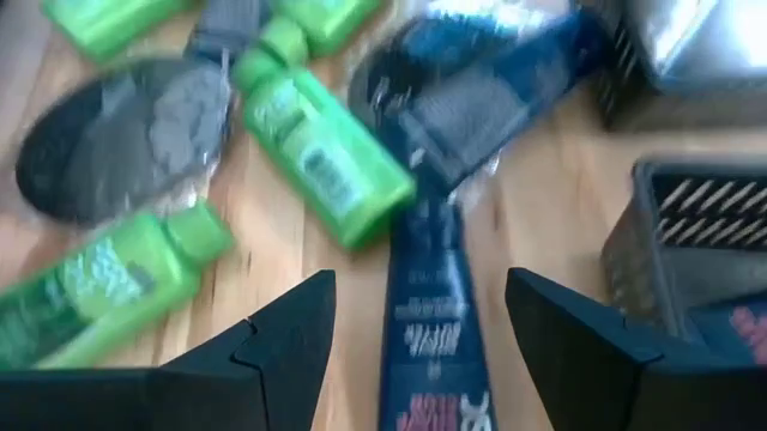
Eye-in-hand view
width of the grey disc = 100 mm
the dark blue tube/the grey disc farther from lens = the grey disc
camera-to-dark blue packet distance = 163 mm
